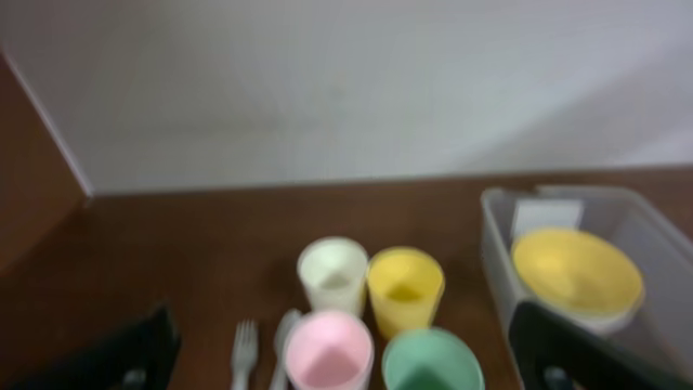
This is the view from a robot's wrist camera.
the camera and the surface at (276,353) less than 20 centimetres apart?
nope
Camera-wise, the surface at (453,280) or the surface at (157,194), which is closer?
surface at (453,280)
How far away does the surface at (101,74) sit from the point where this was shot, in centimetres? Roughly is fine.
56
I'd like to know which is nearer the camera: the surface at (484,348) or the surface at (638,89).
surface at (484,348)
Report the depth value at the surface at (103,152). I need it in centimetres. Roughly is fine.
64
